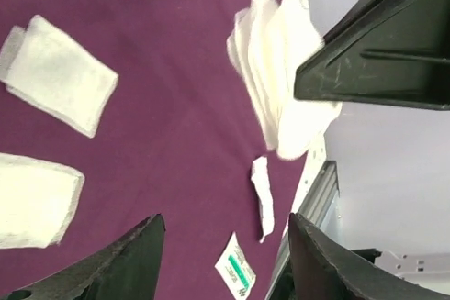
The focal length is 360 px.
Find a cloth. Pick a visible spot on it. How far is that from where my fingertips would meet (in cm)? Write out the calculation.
Where the fingertips would meet: at (226, 217), depth ~ 14.8 cm
Cloth: at (11, 201), depth ~ 19.8 cm
Ahead = object depth - fingertip depth = 19.8 - 14.8 = 5.0 cm
Right of the fingertips ~ -12.3 cm
Down from the fingertips ~ 0.0 cm
Straight-line distance = sqrt(ahead**2 + right**2 + down**2) = sqrt(5.0**2 + (-12.3)**2 + 0.0**2) = 13.3 cm
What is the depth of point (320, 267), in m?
0.09
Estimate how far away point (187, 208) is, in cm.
34.2
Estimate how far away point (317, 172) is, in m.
0.72
